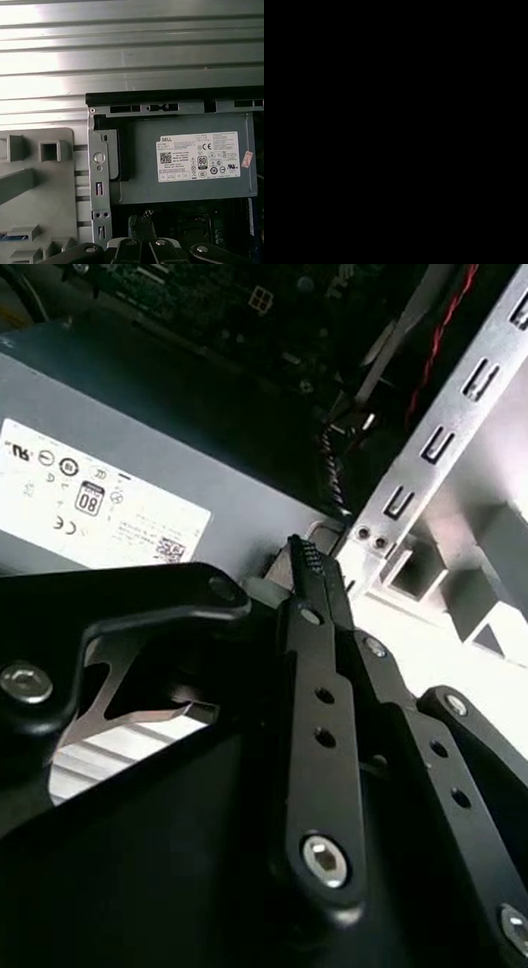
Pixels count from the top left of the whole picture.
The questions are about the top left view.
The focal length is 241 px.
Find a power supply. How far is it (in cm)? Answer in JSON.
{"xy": [186, 166], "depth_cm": 22.2}
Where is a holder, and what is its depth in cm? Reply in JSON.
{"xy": [63, 184], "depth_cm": 37.0}
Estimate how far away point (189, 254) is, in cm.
9.9
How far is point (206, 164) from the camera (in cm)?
22.2
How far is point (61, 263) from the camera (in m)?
0.088
